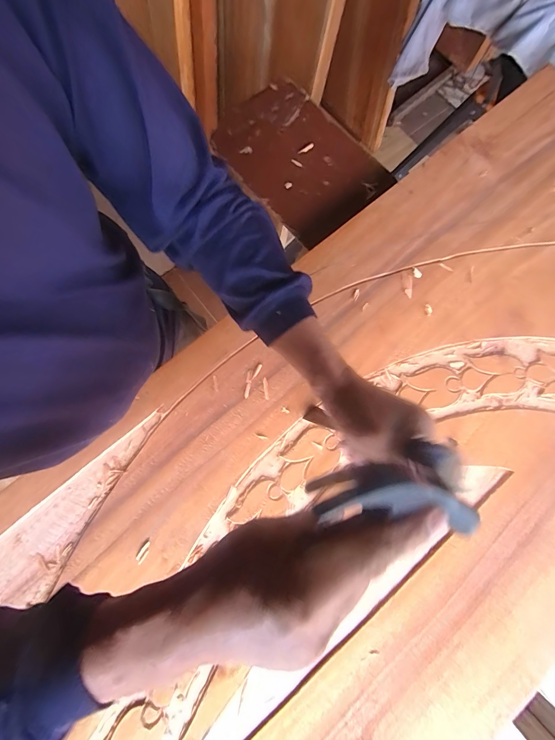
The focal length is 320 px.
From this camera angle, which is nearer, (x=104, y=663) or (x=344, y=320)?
(x=104, y=663)

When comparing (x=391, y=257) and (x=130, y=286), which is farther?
(x=391, y=257)

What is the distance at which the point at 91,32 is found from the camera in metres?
0.186

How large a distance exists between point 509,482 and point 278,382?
0.328 metres

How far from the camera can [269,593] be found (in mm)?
184

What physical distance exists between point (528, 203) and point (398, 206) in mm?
203

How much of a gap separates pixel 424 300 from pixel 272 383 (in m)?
0.250

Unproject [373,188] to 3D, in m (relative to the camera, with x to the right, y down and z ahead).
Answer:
(0.157, -0.298, 0.532)

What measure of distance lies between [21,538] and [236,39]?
1.137 metres

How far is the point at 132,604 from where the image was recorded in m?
0.204

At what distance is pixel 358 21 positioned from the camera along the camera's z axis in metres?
1.108

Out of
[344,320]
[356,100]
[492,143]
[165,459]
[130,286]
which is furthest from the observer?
[356,100]

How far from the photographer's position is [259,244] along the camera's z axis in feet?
1.039

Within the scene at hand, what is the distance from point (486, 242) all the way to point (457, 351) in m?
0.178

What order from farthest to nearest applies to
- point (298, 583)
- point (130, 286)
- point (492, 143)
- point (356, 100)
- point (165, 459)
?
point (356, 100) → point (492, 143) → point (165, 459) → point (130, 286) → point (298, 583)

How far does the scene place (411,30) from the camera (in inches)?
32.03

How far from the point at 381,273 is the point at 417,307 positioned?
0.072 meters

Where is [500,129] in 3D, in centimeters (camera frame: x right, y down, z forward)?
(35.2, -37.9, 51.1)

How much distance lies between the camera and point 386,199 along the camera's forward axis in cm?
48.7

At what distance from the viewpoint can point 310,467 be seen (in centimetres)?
42.3

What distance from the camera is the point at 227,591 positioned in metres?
0.190

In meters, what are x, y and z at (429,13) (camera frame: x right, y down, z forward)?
(0.353, -0.829, 0.755)

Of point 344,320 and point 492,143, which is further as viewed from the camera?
point 492,143
